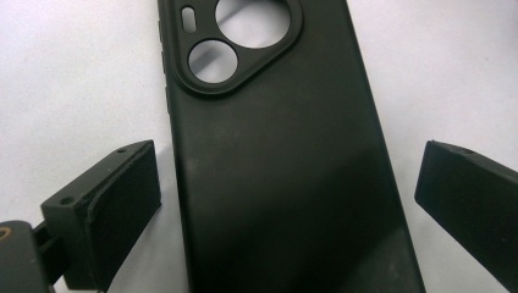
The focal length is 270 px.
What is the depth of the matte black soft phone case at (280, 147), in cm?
9.8
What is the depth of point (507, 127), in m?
0.116
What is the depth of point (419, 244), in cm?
10.2
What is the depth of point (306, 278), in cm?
8.6
